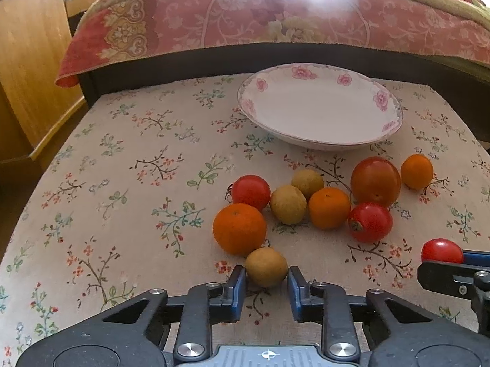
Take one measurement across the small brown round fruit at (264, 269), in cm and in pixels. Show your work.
Real size ~ 2.4 cm
Opposite edges: (255, 283), (277, 251)
Apparent size = sqrt((277 - 255)**2 + (283 - 251)**2) = 39 px
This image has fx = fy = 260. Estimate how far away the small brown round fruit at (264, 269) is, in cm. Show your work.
Depth = focal length * real size / apparent size = 260 * 2.4 / 39 = 16.0 cm
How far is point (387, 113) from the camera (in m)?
0.252
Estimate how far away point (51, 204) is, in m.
0.203
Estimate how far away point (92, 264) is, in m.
0.169
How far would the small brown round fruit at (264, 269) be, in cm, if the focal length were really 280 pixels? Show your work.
Depth = focal length * real size / apparent size = 280 * 2.4 / 39 = 17.2 cm
